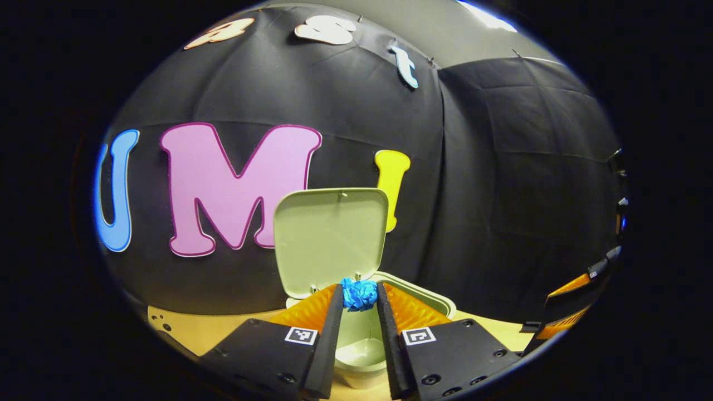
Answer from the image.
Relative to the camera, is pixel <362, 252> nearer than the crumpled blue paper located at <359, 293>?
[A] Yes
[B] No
[B]
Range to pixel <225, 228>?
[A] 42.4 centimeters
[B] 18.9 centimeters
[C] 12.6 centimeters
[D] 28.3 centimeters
[D]
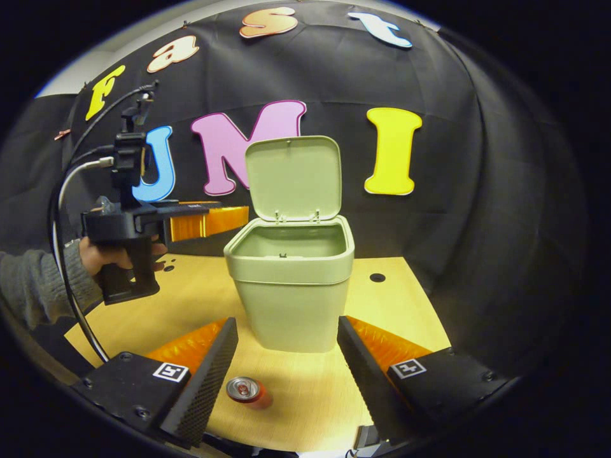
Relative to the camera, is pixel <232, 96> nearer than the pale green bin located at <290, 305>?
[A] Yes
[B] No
[B]
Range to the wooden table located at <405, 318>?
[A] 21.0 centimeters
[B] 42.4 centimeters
[B]
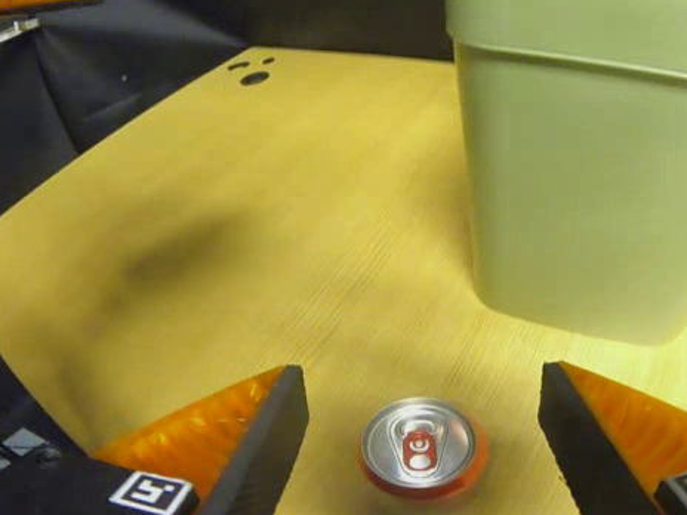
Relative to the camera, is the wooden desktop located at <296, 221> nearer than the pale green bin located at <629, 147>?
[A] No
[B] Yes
[A]
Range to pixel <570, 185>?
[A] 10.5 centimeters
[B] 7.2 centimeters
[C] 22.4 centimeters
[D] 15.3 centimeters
[C]
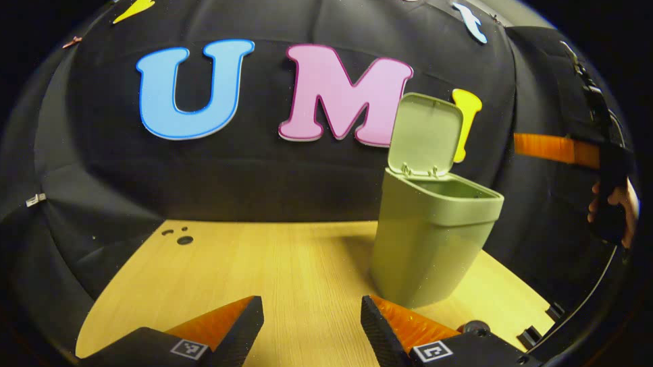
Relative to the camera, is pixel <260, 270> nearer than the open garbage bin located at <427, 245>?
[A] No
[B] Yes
[A]
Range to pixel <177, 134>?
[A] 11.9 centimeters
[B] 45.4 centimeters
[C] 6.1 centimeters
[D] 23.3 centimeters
[B]
